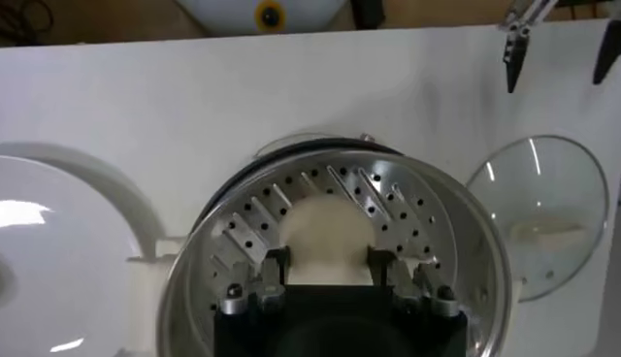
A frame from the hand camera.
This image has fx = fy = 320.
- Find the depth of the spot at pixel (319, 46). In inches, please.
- ~16.4 inches
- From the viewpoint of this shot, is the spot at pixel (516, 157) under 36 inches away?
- yes
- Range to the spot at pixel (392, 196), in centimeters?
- ~31.5 centimeters
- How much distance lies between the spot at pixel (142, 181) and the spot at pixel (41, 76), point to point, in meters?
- ~0.163 meters
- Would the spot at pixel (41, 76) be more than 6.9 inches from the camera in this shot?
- yes
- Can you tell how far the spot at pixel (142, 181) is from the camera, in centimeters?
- ~41.3 centimeters
